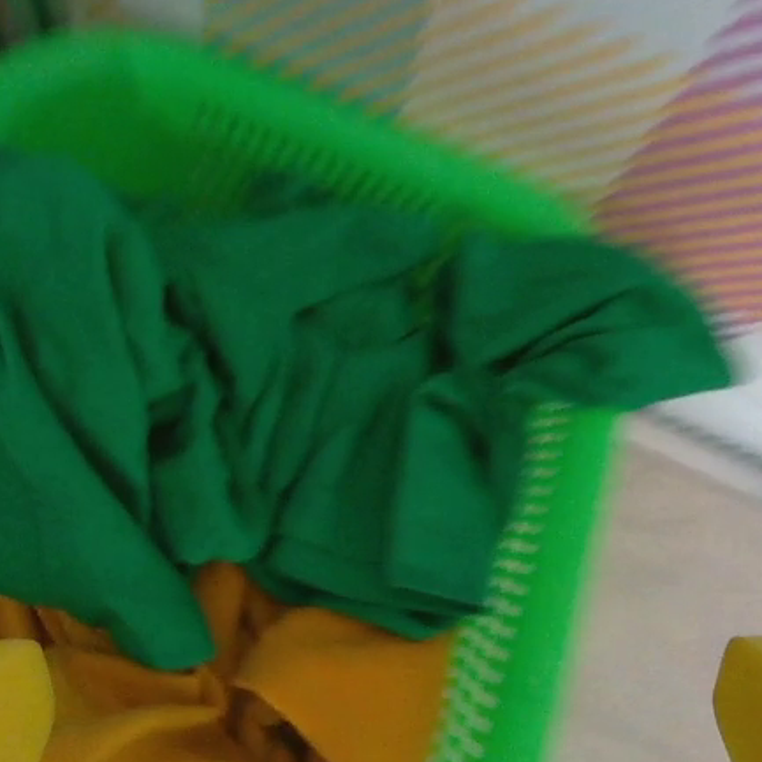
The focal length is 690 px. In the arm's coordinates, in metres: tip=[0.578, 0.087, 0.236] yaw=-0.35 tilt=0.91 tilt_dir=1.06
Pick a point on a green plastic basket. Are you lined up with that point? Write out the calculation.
Green plastic basket: pixel (528, 608)
Spot straight below the gripper: (297, 708)
Gap right in the picture ≈ 0.069 m
Gap up in the picture ≈ 0.029 m
Picture right, in the arm's axes = (cos(yaw), sin(yaw)) = (cos(-0.35), sin(-0.35)) = (0.939, -0.343)
Picture up, in the arm's axes = (-sin(yaw), cos(yaw)) = (0.343, 0.939)
Move = gap right · picture right + gap up · picture up = 0.069 · (0.939, -0.343) + 0.029 · (0.343, 0.939) = (0.075, 0.004) m
New position = tip + move = (0.578, 0.087) + (0.075, 0.004) = (0.653, 0.091) m
Length of the move = √(0.075² + 0.004²) = 0.075 m
Lined up (within 0.02 m)? 0.075 ≥ 0.02, so no
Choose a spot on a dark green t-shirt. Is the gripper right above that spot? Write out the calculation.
Dark green t-shirt: pixel (301, 377)
Spot straight below the gripper: (297, 708)
Gap right in the picture ≈ -0.003 m
Gap up in the picture ≈ 0.113 m
Picture right, in the arm's axes = (cos(yaw), sin(yaw)) = (cos(-0.35), sin(-0.35)) = (0.939, -0.343)
Picture up, in the arm's axes = (-sin(yaw), cos(yaw)) = (0.343, 0.939)
Move = gap right · picture right + gap up · picture up = -0.003 · (0.939, -0.343) + 0.113 · (0.343, 0.939) = (0.036, 0.107) m
New position = tip + move = (0.578, 0.087) + (0.036, 0.107) = (0.614, 0.194) m
Length of the move = √(0.036² + 0.107²) = 0.113 m
Lined up (within 0.02 m)? 0.113 ≥ 0.02, so no
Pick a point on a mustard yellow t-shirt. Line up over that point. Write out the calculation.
Mustard yellow t-shirt: pixel (324, 694)
Spot straight below the gripper: (297, 708)
Gap right in the picture ≈ 0.009 m
Gap up in the picture ≈ 0.004 m
Picture right, in the arm's axes = (cos(yaw), sin(yaw)) = (cos(-0.35), sin(-0.35)) = (0.939, -0.343)
Picture up, in the arm's axes = (-sin(yaw), cos(yaw)) = (0.343, 0.939)
Move = gap right · picture right + gap up · picture up = 0.009 · (0.939, -0.343) + 0.004 · (0.343, 0.939) = (0.010, 0.001) m
New position = tip + move = (0.578, 0.087) + (0.010, 0.001) = (0.588, 0.088) m
Length of the move = √(0.010² + 0.001²) = 0.010 m
Lined up before the move (within 0.02 m)? 0.010 < 0.02, so yes
